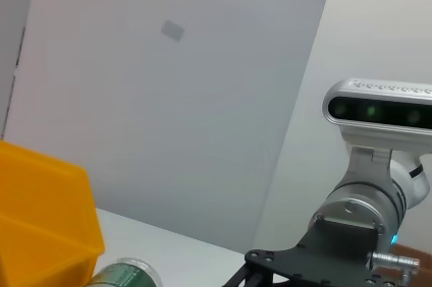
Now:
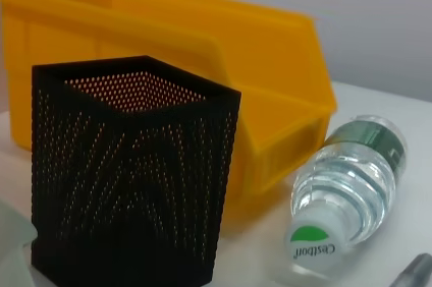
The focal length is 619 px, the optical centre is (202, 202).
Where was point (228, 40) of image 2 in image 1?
[9, 180]
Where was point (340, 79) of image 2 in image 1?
[131, 213]
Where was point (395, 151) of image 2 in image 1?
out of view
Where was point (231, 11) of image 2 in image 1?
[14, 155]
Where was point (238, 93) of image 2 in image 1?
out of view
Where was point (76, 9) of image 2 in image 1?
out of view
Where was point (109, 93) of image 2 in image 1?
out of view
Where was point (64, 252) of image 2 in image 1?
out of view
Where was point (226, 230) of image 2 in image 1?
out of view
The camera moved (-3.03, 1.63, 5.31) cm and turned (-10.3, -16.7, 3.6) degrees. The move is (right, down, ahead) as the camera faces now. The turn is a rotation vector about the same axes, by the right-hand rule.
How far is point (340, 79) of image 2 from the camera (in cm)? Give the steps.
In image 1: (131, 213)
Lens distortion: small
With the camera's turn undone = (131, 213) rotated by (10.3, 16.7, -3.6) degrees = (311, 98)
Parallax in x = 311 - 340 = -29 px
Pixels from centre = 311 - 202 = 109 px
Depth = (focal length * move right - pixels from centre * move ahead) / parallax = (619 * (-3.03) - 109 * 5.31) / (-29) = (-1875.57 - 578.79) / (-29) = -2454.36 / (-29) = 84.6 cm
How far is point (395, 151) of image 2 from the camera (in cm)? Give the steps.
In image 1: out of view, so can't triangulate
Estimated depth ~ 41.8 cm
